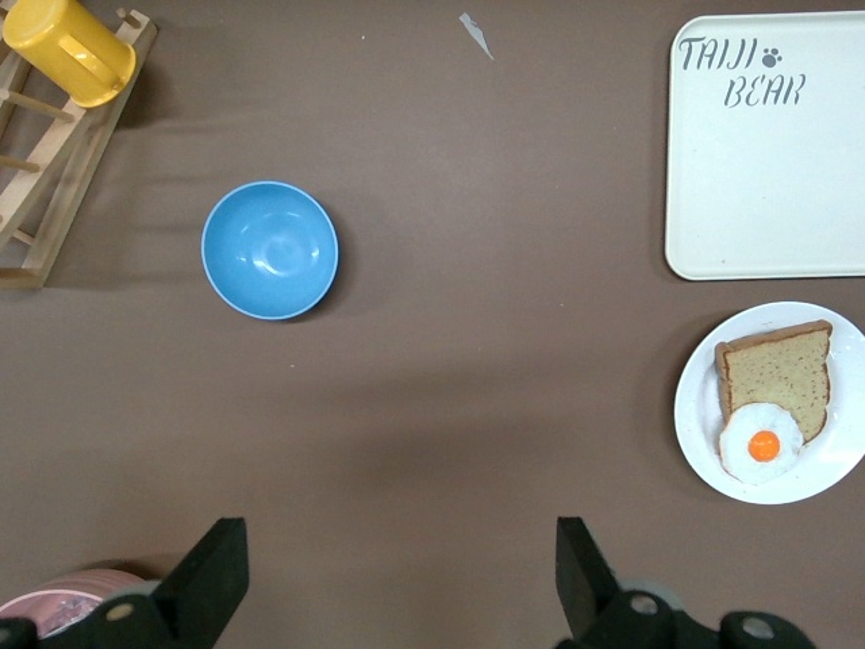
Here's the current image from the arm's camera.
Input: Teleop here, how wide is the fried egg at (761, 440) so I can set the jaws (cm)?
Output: 8.0
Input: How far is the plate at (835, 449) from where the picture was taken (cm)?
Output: 56.2
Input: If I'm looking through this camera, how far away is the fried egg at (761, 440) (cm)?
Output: 54.9
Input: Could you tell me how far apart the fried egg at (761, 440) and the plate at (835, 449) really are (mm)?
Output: 91
